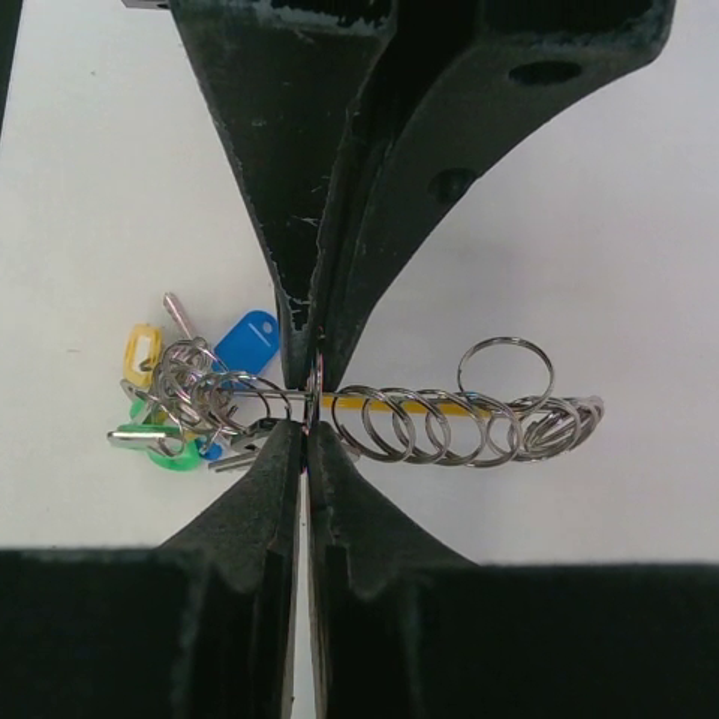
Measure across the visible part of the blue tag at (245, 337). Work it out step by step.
True size ≈ 2.2 cm
Edges: (232, 326), (270, 358)
Size in pixels = sqrt((270 - 232)^2 + (358 - 326)^2) = 50 px
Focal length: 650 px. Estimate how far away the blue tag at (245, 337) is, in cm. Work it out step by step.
Distance from the camera = focal length * true size / size in pixels = 650 * 2.2 / 50 = 28.6 cm
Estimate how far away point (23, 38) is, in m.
0.26
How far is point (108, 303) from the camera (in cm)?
27.4
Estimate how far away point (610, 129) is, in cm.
38.0
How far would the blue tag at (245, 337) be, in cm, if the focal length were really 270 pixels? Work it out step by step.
Distance from the camera = focal length * true size / size in pixels = 270 * 2.2 / 50 = 11.9 cm
